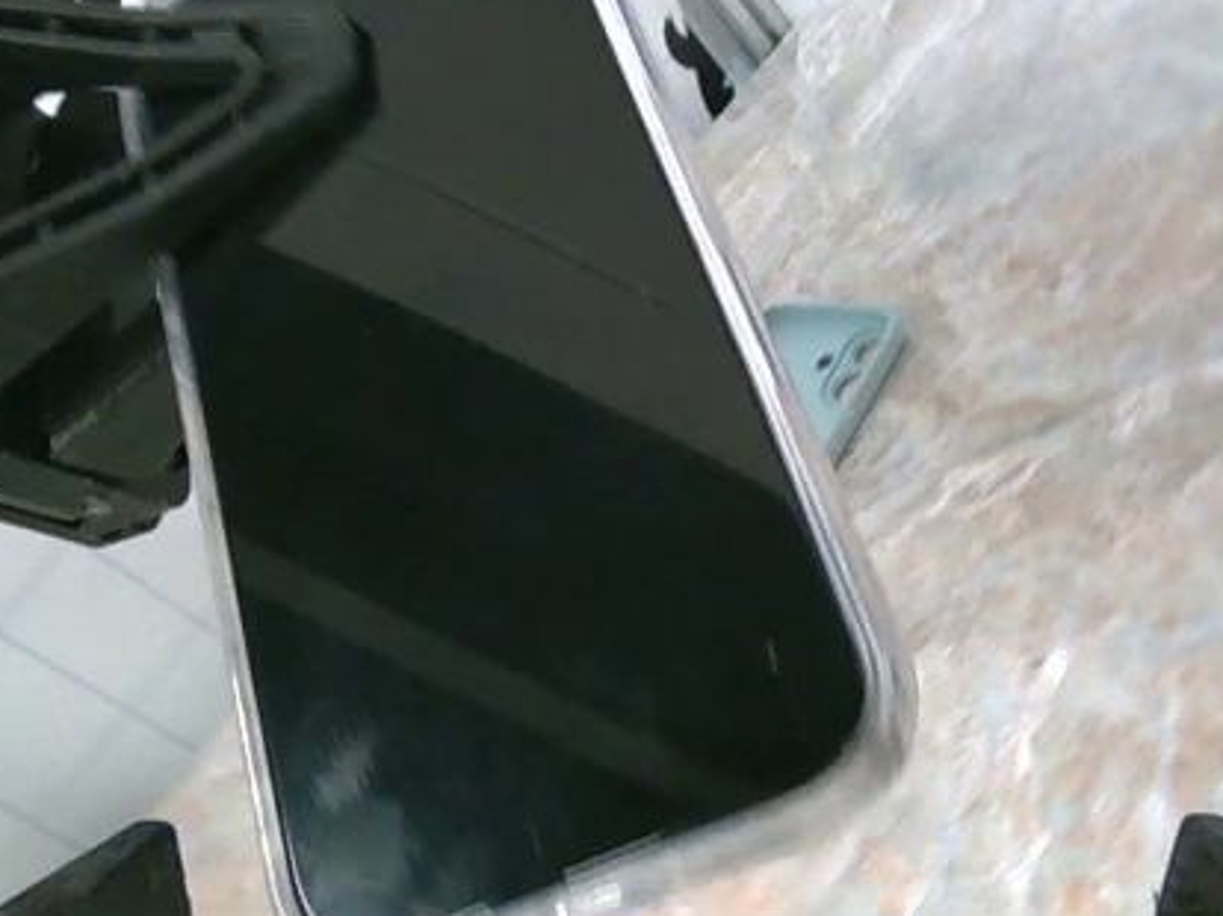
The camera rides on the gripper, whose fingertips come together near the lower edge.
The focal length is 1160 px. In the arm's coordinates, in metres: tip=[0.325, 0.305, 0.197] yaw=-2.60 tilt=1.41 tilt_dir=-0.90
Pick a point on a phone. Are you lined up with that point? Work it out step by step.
Phone: at (491, 400)
Going straight down, the gripper lands: below the picture
Offset right in the picture ≈ -0.011 m
Offset up in the picture ≈ 0.056 m
Picture right, in the arm's axes = (cos(yaw), sin(yaw)) = (cos(-2.60), sin(-2.60)) = (-0.857, -0.516)
Picture up, in the arm's axes = (-sin(yaw), cos(yaw)) = (0.516, -0.857)
Move = offset right × picture right + offset up × picture up = -0.011 × (-0.857, -0.516) + 0.056 × (0.516, -0.857) = (0.038, -0.042) m
Target = tip + move = (0.325, 0.305) + (0.038, -0.042) = (0.363, 0.263) m
Distance to move = √(0.038² + (-0.042)²) = 0.057 m
Lined up (within 0.02 m)? 0.057 ≥ 0.02, so no
